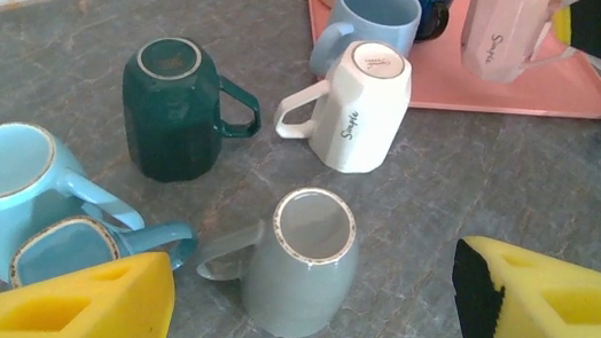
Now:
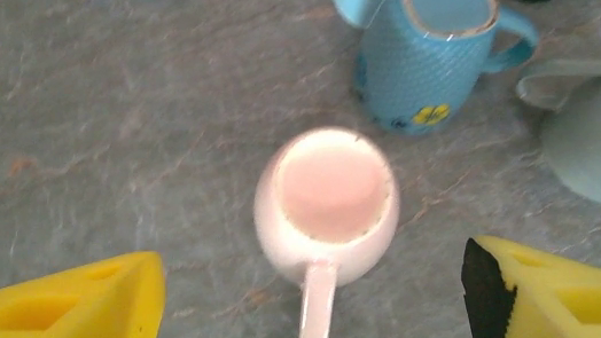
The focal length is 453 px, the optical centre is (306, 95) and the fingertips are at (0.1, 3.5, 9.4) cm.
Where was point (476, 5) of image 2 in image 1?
[96, 256]
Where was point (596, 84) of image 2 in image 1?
[250, 250]
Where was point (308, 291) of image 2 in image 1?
out of view
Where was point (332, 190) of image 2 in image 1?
out of view
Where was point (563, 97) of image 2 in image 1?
[238, 265]
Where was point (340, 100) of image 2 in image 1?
out of view
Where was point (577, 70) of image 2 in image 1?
[231, 246]
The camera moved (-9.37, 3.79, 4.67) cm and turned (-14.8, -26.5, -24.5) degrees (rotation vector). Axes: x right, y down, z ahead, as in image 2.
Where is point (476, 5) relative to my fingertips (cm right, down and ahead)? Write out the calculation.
In image 1: (96, 256)
Lens distortion: small
Corrected for the turn = (96, 256) rotated by (14.8, 26.5, 24.5) degrees = (300, 79)
Parallax in x = 300 - 476 = -176 px
Pixels from centre = 300 - 306 = -6 px
Depth = (focal length * move right - pixels from centre * move ahead) / parallax = (453 * (-9.37) - (-6) * 4.67) / (-176) = (-4244.61 - (-28.02)) / (-176) = -4216.59 / (-176) = 24.0 cm
Right of the camera = (x - centre x) * depth / focal length = (476 - 306) * 24.0 / 453 = 9.0 cm
Down from the camera = (y - centre y) * depth / focal length = (5 - 95) * 24.0 / 453 = -4.8 cm
Offset = (right, down, depth) - fingertips = (9.0, -4.8, 24.0) - (0.1, 3.5, 9.4) = (8.9, -8.3, 14.6) cm
Between the fingers? no
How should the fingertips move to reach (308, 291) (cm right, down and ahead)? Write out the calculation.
In image 1: out of view, so can't triangulate
Depth ≈ 20.4 cm
Right of the camera = (x - centre x) * depth / focal length = (308 - 306) * 20.4 / 453 = 0.1 cm
Down from the camera = (y - centre y) * depth / focal length = (291 - 95) * 20.4 / 453 = 8.8 cm
Offset = (right, down, depth) - fingertips = (0.1, 8.8, 20.4) - (0.1, 3.5, 9.4) = (0.0, 5.3, 11.0) cm
Between the fingers? no
